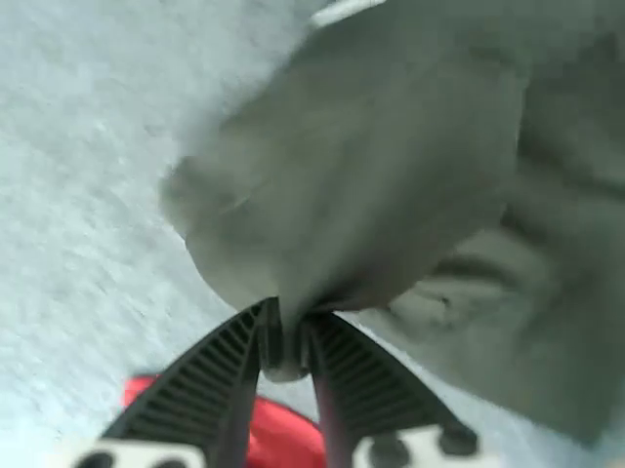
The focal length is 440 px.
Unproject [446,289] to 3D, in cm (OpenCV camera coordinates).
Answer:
(6.9, 2.7, 22.3)

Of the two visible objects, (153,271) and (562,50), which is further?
(153,271)

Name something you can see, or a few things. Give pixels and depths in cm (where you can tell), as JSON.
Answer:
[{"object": "red shirt", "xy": [139, 387]}, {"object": "dark olive shirt", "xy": [391, 175]}, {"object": "grey table", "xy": [89, 195], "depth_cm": 28.6}]

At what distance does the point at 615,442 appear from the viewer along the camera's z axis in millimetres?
241

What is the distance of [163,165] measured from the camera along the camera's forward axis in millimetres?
271

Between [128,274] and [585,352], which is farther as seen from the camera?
[128,274]

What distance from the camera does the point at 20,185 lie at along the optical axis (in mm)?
297

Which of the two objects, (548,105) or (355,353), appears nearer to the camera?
(355,353)

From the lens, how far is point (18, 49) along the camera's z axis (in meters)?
0.28

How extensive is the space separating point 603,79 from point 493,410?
0.18 metres

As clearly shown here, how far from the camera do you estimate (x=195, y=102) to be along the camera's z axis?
26.1 cm

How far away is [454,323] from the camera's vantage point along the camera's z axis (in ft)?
0.76

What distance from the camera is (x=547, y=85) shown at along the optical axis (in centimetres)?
20.5

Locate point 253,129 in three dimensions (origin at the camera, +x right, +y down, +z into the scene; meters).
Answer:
(-0.031, -0.056, 0.234)

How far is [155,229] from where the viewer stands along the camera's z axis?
0.915ft

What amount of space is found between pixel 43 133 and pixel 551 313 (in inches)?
12.49

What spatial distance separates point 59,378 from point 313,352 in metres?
0.28

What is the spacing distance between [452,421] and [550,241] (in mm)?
163
